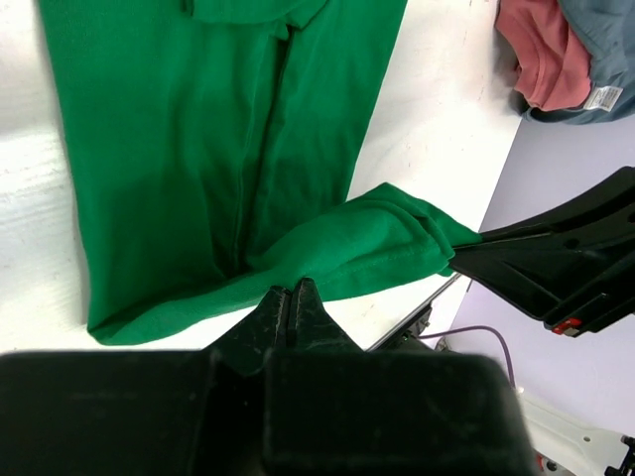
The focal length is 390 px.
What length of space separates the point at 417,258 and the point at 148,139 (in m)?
0.151

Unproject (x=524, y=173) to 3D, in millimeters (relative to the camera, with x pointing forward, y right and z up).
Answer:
(694, 385, 124)

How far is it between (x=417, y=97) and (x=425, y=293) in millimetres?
406

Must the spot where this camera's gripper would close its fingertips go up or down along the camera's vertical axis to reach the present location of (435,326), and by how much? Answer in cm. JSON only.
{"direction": "down", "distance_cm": 17.0}

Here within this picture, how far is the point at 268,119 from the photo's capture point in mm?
244

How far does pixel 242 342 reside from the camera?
0.084 meters

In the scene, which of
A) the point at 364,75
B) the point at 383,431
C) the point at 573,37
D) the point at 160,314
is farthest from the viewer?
the point at 573,37

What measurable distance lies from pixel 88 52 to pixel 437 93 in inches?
12.66

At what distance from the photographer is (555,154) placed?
64.8 cm

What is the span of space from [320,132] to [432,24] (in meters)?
0.148

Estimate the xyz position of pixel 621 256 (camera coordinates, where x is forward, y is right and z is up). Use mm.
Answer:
(223, 181, -8)

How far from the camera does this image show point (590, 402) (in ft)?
2.537

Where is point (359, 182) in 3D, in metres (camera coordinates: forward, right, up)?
(0.363, 0.046, 0.055)

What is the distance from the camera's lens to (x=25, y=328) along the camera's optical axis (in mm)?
200

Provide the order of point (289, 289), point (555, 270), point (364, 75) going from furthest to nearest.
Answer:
point (364, 75) → point (555, 270) → point (289, 289)

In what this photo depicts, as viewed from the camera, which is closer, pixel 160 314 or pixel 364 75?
pixel 160 314

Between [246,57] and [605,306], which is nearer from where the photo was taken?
[246,57]

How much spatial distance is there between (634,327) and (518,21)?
592 millimetres

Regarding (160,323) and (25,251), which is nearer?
(25,251)

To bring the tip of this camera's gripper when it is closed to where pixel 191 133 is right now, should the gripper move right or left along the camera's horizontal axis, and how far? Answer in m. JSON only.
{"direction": "left", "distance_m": 0.058}

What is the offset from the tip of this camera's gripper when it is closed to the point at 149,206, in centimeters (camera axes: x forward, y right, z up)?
(6.1, -8.2, 3.6)

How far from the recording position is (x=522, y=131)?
2.195 ft

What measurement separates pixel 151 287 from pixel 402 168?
28.0 cm

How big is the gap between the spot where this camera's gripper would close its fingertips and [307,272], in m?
0.008

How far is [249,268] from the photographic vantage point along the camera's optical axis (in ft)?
0.937

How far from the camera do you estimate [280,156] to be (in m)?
0.265

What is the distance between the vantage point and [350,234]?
0.594ft
